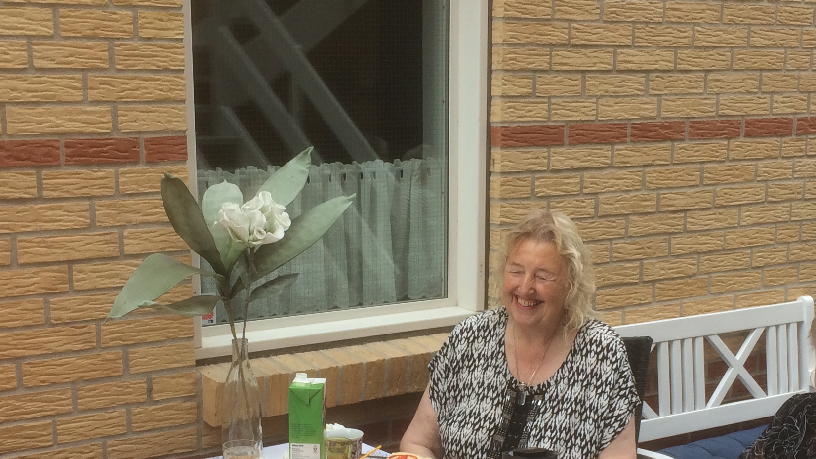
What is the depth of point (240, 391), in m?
2.955
